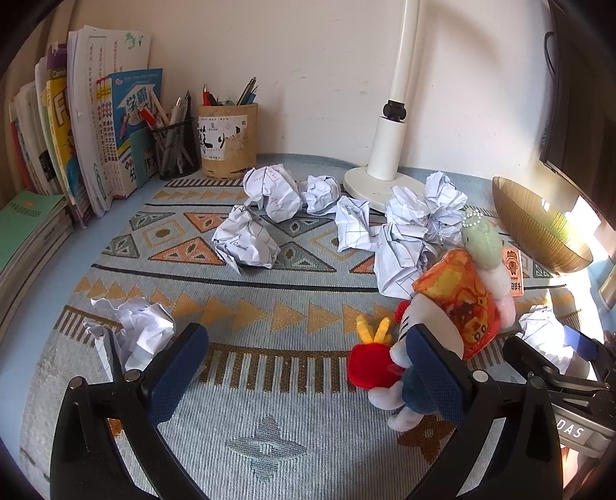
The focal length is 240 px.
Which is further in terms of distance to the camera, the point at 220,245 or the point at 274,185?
the point at 274,185

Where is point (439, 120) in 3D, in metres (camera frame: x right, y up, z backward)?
(0.258, 0.261, -0.344)

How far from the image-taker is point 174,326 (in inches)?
4.36

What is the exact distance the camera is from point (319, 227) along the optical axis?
26.4 cm

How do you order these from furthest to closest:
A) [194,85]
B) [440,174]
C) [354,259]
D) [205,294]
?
[194,85], [440,174], [354,259], [205,294]

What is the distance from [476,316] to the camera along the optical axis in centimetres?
13.5

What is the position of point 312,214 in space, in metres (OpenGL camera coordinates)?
(0.009, 0.051, -0.282)

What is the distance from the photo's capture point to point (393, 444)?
0.333 feet

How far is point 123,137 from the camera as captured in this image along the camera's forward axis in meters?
0.246

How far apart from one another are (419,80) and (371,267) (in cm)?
36.4

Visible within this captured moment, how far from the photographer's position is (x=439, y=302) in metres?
0.146

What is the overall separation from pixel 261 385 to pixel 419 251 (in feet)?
0.495

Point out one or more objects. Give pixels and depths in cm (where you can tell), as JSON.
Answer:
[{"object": "mesh pen cup", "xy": [175, 148]}, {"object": "tan pen holder", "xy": [228, 140], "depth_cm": 30.3}]

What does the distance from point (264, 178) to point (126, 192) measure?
253 millimetres

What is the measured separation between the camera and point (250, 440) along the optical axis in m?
0.101

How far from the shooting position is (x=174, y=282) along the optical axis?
185 millimetres

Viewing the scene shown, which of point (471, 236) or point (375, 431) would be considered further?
point (471, 236)

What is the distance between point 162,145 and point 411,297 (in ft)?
1.373
